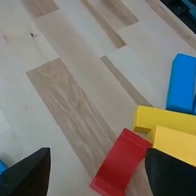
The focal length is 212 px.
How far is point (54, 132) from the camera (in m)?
0.223
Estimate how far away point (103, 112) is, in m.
0.236
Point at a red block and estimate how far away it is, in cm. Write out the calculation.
Pixel: (119, 165)
Endpoints: (105, 158), (133, 172)
Size in the image = √((133 - 105)² + (172 - 158)²) = 31 px
True size ≈ 3.0 cm
Distance = focal length · true size / size in the image = 212 · 3.0 / 31 = 20.5 cm
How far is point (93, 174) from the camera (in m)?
0.208
